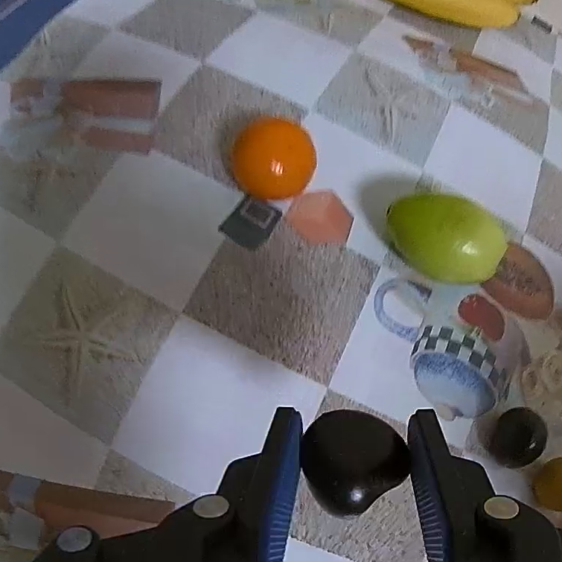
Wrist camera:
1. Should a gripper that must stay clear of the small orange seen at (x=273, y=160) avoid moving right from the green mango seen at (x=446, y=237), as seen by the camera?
No
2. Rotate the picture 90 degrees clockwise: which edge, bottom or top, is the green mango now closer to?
Bottom
